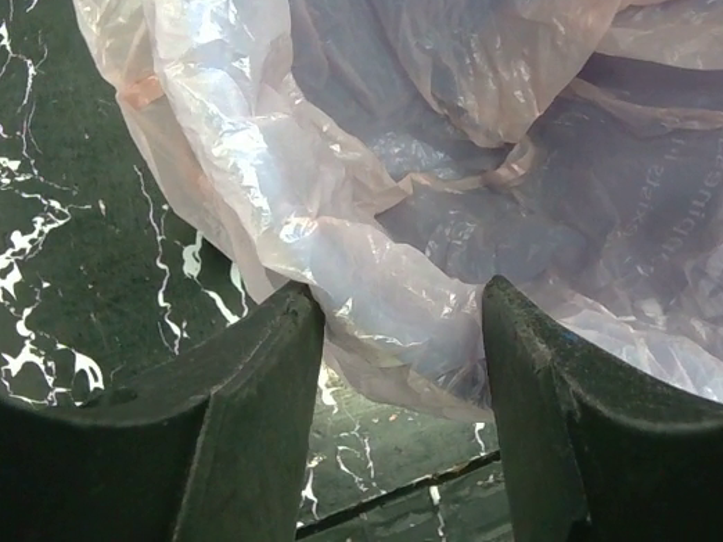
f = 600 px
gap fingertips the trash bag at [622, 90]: 201 mm.
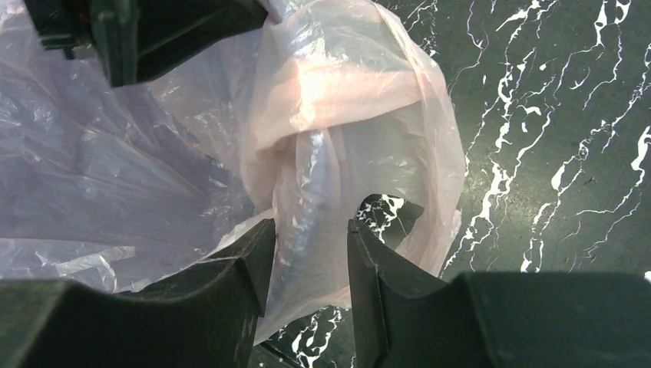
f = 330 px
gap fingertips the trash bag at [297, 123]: 46 mm.
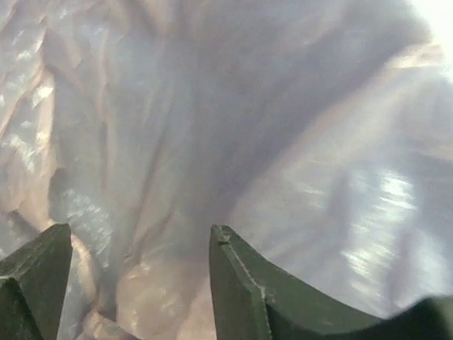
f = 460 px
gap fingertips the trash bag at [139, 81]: 101 mm.
